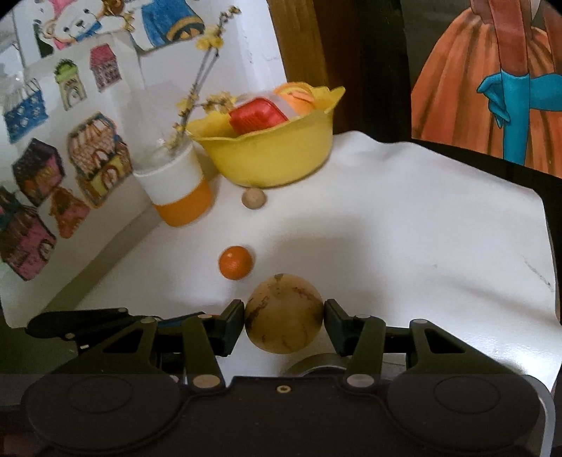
(1) The white cloth near (422,229) vs the large tan speckled fruit near (283,313): how much deeper into the scene is the first? (in centimetres)
Solution: 11.4 centimetres.
(2) Depth-wise, how much farther is the spot at (252,40) than the spot at (270,165)? (in centimetres)
Solution: 7.1 centimetres.
(3) am i right that the spot at (108,70) is further from camera than the spot at (485,168)
True or false?
Solution: False.
(4) Seen from the camera, which is farther off, the spot at (449,265) or the spot at (112,126)?
Solution: The spot at (112,126).
(5) Estimate the camera's range to the spot at (404,318). (in centimetres)
Solution: 18.1 centimetres.
(6) Distance between the large tan speckled fruit near (283,313) and the white cloth near (422,229) please
(in centimetres)
Solution: 18.8 centimetres.
